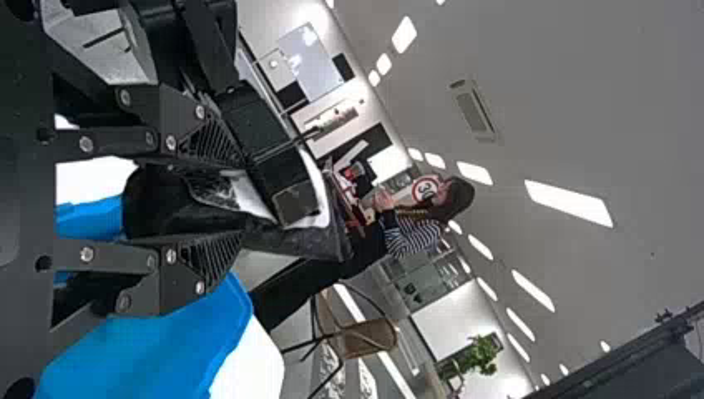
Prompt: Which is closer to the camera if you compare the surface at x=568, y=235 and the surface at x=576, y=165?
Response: I'd say the surface at x=576, y=165.

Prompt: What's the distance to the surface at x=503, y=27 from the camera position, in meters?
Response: About 3.08 m.

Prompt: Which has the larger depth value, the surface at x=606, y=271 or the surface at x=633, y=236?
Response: The surface at x=606, y=271 lies farther out.

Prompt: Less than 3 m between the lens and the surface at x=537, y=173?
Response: Nope

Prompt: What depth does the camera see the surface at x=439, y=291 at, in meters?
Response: Maybe 6.13 m.

